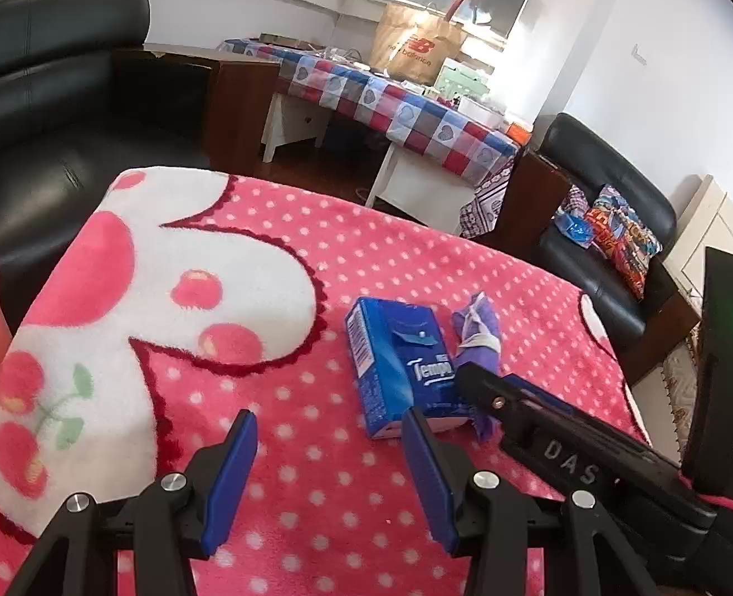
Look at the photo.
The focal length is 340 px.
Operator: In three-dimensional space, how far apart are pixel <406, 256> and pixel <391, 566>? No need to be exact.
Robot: 22 cm
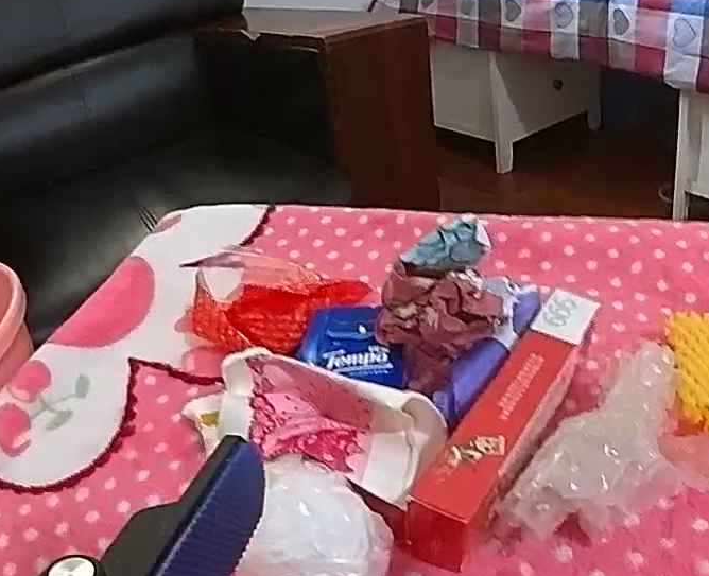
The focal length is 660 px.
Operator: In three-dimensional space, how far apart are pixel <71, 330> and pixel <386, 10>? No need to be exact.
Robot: 153 cm
